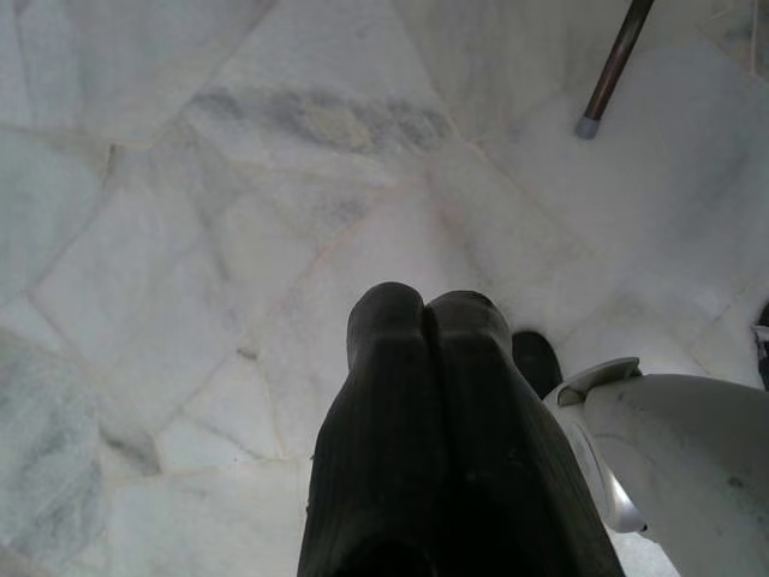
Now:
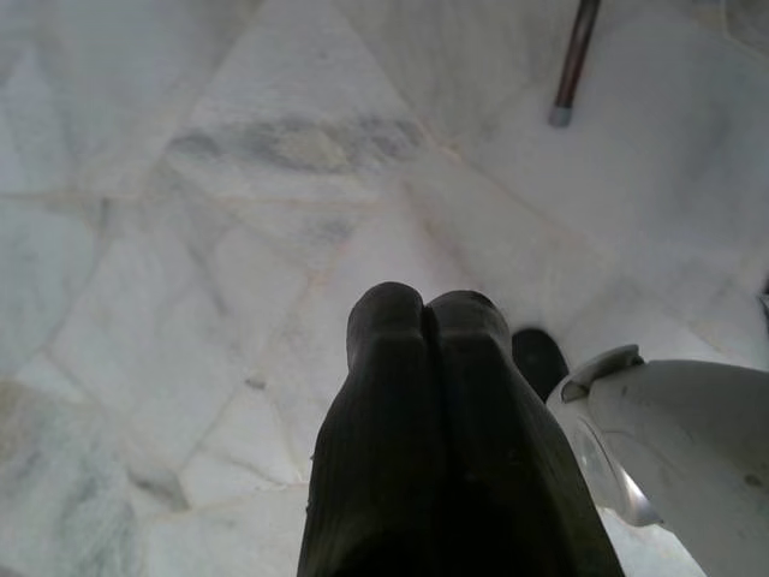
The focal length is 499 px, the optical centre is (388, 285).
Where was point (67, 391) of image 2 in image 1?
[47, 338]
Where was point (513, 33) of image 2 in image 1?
[552, 40]
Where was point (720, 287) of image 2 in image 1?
[717, 313]
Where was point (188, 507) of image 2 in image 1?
[159, 472]
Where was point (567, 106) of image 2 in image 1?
[596, 119]
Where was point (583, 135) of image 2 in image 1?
[606, 149]
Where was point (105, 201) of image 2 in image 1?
[113, 148]
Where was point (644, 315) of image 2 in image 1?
[642, 331]
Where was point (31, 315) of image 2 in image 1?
[18, 256]
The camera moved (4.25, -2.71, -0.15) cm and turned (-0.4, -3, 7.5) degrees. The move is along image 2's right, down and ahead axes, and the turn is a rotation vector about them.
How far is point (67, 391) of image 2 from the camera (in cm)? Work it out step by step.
Same point in image 1: (47, 338)
Lens distortion: small
Corrected for the turn = (47, 338) rotated by (0.4, 3, -7.5) degrees = (93, 374)
Parallax in x = 93 − 67 = 26 px
Pixels from centre = 93 − 388 = -295 px
Depth = (focal length × move right − pixels from centre × move ahead) / parallax = (499 × 4.25 − (-295) × (-0.15)) / 26 = (2120.75 − 44.25) / 26 = 2076.5 / 26 = 79.9 cm
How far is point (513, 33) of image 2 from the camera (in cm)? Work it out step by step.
Same point in image 1: (552, 40)
Lens distortion: small
Corrected for the turn = (552, 40) rotated by (0.4, 3, -7.5) degrees = (547, 10)
Parallax in x = 547 − 513 = 34 px
Pixels from centre = 547 − 388 = 159 px
Depth = (focal length × move right − pixels from centre × move ahead) / parallax = (499 × 4.25 − 159 × (-0.15)) / 34 = (2120.75 − (-23.85)) / 34 = 2144.6 / 34 = 63.1 cm
